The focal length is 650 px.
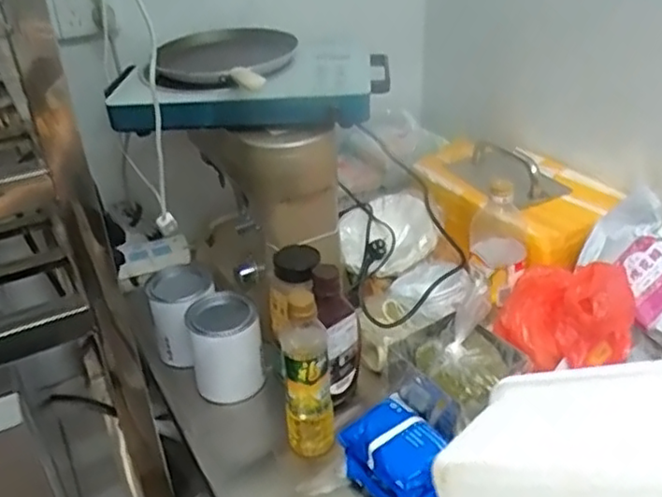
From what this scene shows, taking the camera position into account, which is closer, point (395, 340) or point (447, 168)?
point (395, 340)

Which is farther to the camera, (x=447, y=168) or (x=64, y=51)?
(x=447, y=168)

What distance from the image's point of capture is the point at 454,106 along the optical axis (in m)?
1.291

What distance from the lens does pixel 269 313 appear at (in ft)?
2.961

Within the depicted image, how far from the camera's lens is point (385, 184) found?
1285 mm

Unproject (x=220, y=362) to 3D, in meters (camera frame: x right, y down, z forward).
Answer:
(-0.150, 0.153, 0.879)

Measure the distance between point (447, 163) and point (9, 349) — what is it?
79.4 cm

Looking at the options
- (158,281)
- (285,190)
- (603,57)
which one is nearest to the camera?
(285,190)

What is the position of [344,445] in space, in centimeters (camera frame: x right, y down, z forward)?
(1.7, 25.0, 82.5)

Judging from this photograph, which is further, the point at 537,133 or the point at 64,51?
the point at 537,133

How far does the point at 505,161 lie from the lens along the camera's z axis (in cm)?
110.7

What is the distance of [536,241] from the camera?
943mm

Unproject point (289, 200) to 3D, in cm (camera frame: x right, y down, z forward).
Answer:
(-5.8, -6.7, 90.5)

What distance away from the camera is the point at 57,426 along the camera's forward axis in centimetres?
113.9

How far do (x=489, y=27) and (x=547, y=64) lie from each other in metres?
0.129

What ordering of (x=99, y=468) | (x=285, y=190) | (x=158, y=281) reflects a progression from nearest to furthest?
(x=285, y=190)
(x=158, y=281)
(x=99, y=468)

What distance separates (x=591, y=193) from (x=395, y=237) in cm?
34.5

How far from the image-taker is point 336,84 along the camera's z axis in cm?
88.4

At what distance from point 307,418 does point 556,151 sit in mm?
774

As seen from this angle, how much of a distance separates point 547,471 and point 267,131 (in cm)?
69.8

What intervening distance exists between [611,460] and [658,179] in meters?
0.782

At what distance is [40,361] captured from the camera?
1261 millimetres

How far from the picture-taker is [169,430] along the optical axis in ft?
3.843
